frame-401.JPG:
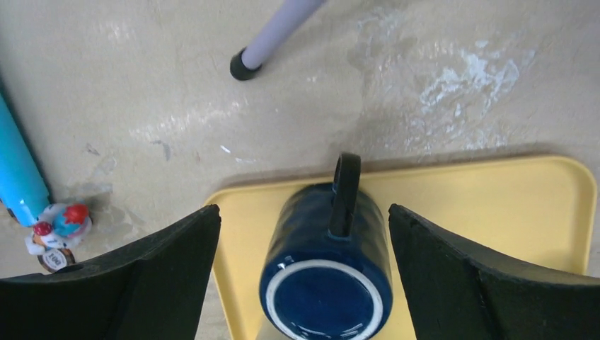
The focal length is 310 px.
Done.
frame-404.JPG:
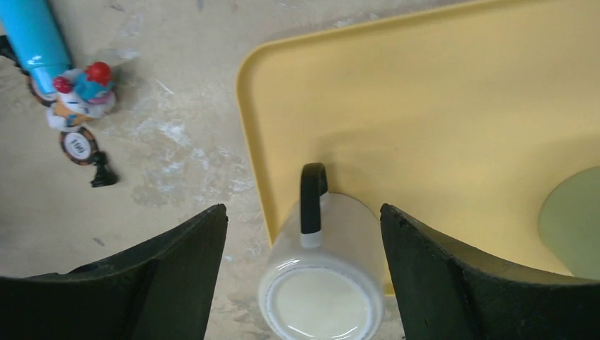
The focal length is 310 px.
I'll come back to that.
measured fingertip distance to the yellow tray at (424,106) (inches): 5.4
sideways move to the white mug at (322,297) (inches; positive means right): +0.5
